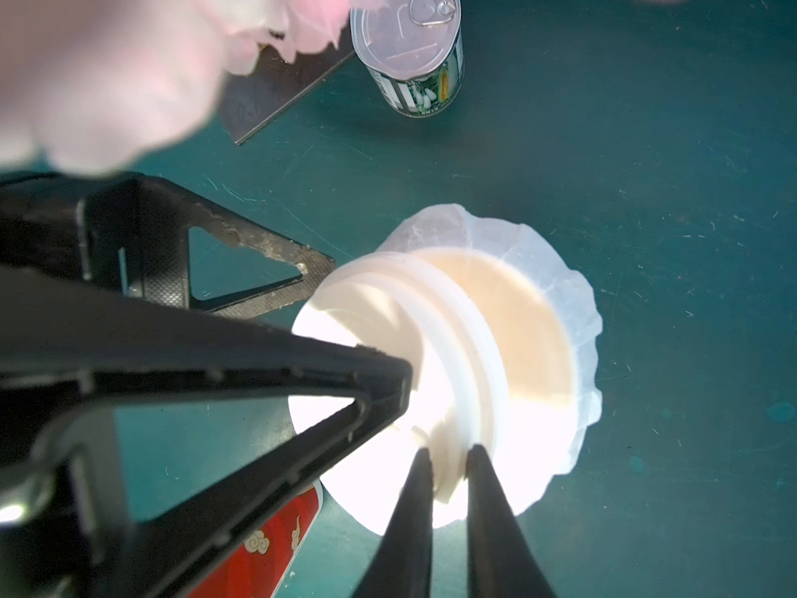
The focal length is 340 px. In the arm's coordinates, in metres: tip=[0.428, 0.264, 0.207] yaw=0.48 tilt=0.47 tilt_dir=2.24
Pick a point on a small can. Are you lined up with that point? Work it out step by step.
Small can: at (408, 42)
Spot straight below the gripper: (444, 478)
Gap right in the picture ~ -0.039 m
Gap up in the picture ~ 0.206 m
Picture right, in the arm's axes = (cos(yaw), sin(yaw)) = (cos(0.48), sin(0.48)) = (0.887, 0.462)
Picture up, in the arm's axes = (-sin(yaw), cos(yaw)) = (-0.462, 0.887)
Move = gap right * picture right + gap up * picture up = -0.039 * (0.887, 0.462) + 0.206 * (-0.462, 0.887) = (-0.130, 0.165) m
Target = tip + move = (0.428, 0.264) + (-0.130, 0.165) = (0.298, 0.429) m
Distance to move = sqrt((-0.130)**2 + 0.165**2) = 0.210 m
Lined up (within 0.02 m)? 0.210 >= 0.02, so no
